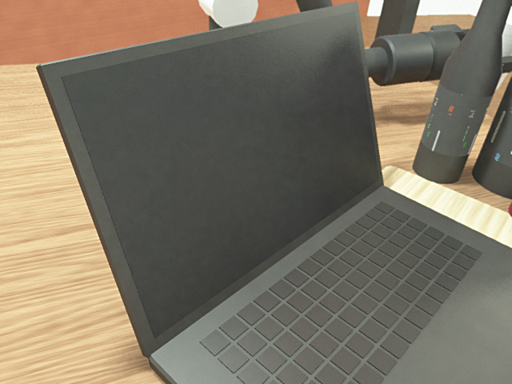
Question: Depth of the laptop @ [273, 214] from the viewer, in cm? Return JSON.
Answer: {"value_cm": 39.1}

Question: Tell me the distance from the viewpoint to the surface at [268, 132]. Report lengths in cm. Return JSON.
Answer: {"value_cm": 38.0}

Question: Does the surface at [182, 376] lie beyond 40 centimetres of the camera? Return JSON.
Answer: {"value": false}

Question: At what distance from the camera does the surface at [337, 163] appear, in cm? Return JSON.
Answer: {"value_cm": 45.2}

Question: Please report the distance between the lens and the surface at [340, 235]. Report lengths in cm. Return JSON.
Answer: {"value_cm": 43.7}

